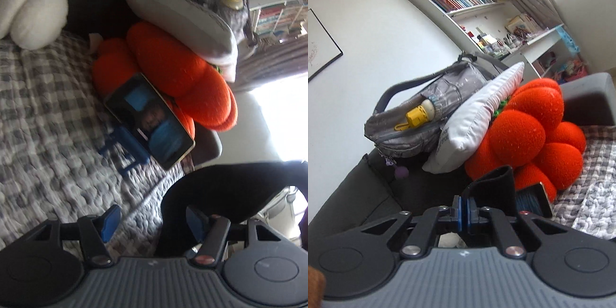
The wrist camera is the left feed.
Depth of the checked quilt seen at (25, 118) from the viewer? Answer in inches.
7.2 inches.

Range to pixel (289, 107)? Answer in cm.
163.3 centimetres.

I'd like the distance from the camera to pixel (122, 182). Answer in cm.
29.1 centimetres.

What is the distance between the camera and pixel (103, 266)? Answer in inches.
2.1 inches.

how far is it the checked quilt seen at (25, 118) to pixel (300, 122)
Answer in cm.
245.7 centimetres.

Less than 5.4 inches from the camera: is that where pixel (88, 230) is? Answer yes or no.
Yes.

